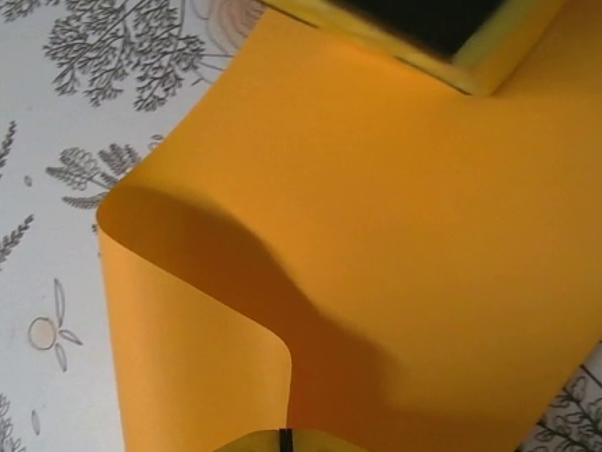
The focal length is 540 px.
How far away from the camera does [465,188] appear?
0.10m

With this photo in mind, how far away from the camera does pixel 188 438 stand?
0.10 metres

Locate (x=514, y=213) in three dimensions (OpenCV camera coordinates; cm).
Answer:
(3.9, -0.2, 10.1)

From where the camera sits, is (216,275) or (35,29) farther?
(35,29)

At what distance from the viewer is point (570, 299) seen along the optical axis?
0.10 meters

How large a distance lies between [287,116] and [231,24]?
32 millimetres

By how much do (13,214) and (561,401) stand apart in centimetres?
13.6

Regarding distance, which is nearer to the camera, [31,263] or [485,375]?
[485,375]

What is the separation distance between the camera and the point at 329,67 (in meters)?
0.12

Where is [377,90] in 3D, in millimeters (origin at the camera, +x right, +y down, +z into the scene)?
(16, -28, 114)

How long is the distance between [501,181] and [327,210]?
34mm

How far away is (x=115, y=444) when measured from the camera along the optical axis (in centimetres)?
12.0

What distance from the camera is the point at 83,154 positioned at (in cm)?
13.7

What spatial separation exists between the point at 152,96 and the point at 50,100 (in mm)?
32

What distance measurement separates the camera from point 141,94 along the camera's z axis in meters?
0.14

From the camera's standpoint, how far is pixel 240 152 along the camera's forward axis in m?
0.12

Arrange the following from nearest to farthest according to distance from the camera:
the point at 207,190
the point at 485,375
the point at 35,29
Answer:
the point at 485,375 < the point at 207,190 < the point at 35,29

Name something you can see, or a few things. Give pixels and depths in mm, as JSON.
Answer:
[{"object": "sheet", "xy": [413, 226], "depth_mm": 105}]
